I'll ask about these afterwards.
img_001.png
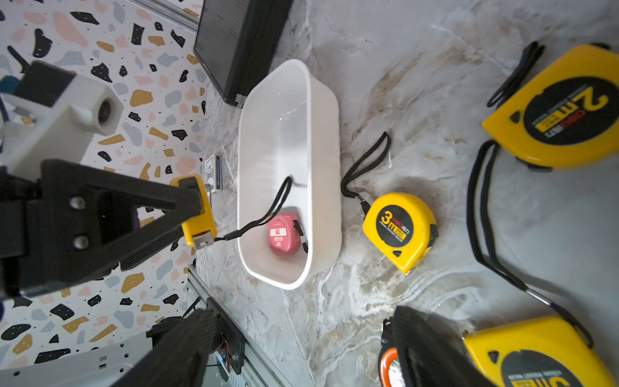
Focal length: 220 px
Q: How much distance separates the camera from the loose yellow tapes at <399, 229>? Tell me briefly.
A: Roughly 19.1 centimetres.
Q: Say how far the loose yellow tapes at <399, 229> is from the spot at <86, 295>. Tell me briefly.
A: ~79.7 centimetres
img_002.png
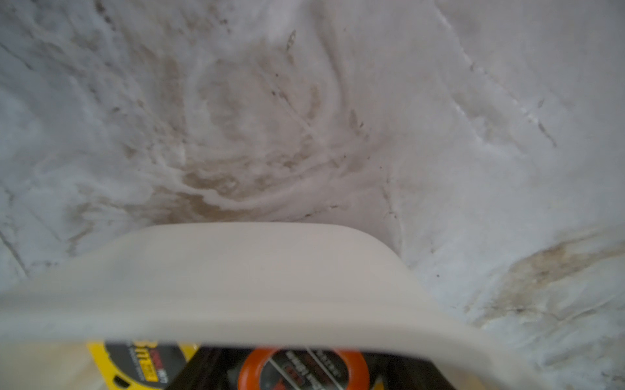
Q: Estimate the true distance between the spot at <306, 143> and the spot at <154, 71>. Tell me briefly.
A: Best guess: 6.0 centimetres.
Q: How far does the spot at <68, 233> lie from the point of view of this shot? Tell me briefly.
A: About 9.9 centimetres from the camera.
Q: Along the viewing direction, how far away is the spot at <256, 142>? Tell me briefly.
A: Depth: 8.7 centimetres.
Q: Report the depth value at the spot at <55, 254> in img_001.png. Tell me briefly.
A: Estimated at 10.6 centimetres.
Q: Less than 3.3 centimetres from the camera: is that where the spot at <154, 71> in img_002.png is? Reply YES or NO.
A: NO.
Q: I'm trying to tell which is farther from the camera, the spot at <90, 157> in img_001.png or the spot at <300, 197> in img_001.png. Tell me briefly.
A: The spot at <90, 157> in img_001.png, by depth.
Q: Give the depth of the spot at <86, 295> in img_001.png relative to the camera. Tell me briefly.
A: Close to 56.7 centimetres.
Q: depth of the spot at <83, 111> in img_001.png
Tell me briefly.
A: Roughly 15.1 centimetres.
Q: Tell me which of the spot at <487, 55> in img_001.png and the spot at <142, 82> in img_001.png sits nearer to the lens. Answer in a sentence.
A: The spot at <487, 55> in img_001.png sits closer.
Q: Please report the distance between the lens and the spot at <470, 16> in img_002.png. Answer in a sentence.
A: Its depth is about 7.6 centimetres.
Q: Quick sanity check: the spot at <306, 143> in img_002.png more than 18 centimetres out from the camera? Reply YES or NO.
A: NO.
